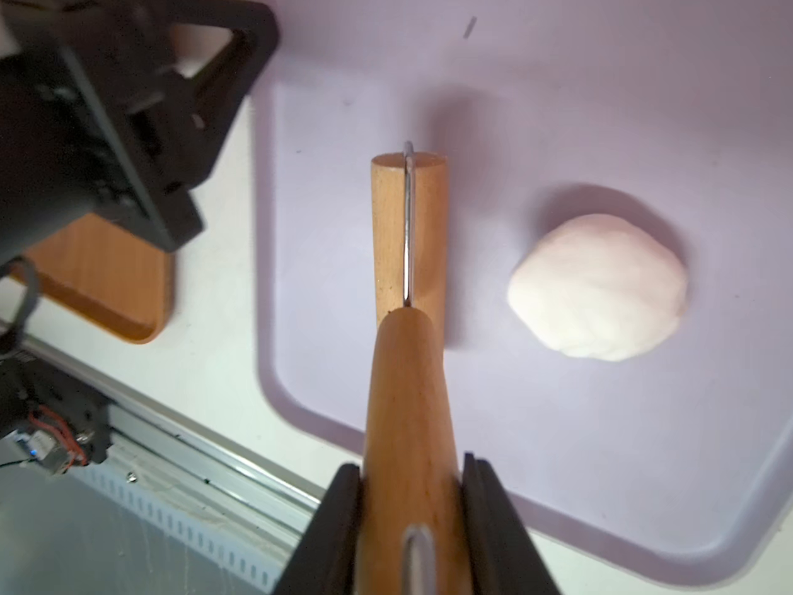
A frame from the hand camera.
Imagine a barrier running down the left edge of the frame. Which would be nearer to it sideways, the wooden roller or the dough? the wooden roller
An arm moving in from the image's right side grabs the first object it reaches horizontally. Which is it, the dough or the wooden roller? the dough
